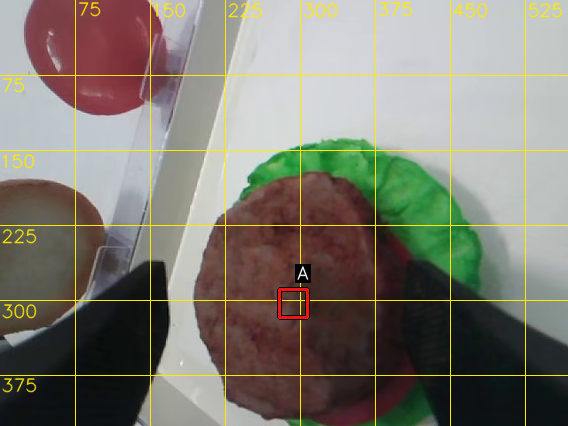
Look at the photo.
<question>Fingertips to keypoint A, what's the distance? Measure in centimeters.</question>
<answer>3.7</answer>
